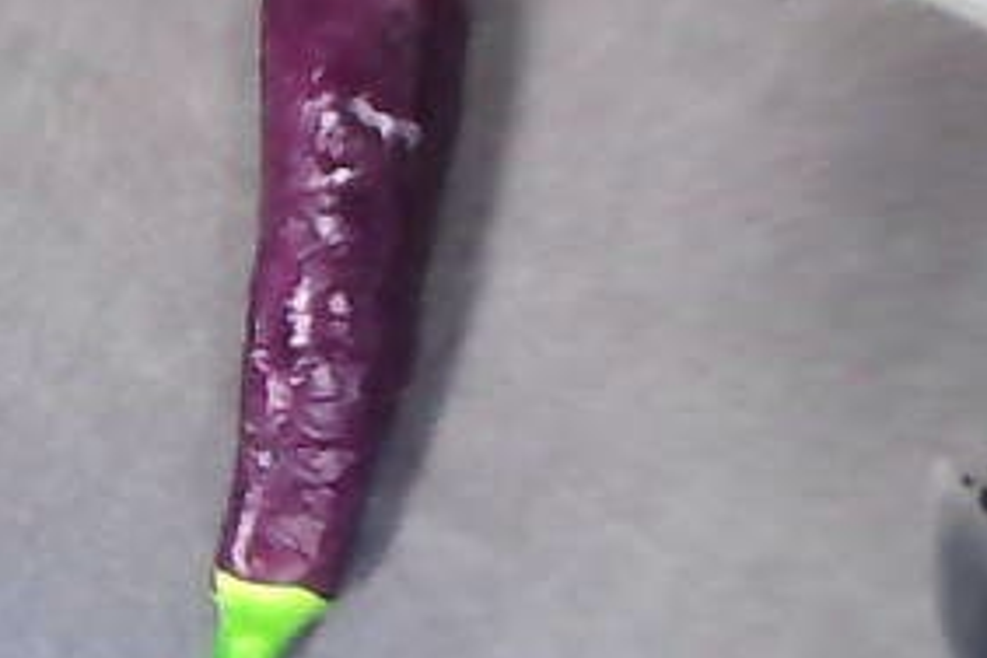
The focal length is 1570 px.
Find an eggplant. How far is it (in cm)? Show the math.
Position in the image: (362, 22)
Edge pixels: (252, 283), (419, 297)
Size in the image = √((419 − 252)² + (297 − 283)²) = 168 px
Real size ≈ 3.5 cm
Depth = focal length × real size ÷ size in the image = 1570 × 3.5 ÷ 168 = 32.7 cm
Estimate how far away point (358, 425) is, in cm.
31.5
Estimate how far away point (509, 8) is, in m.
0.347
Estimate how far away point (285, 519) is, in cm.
31.4
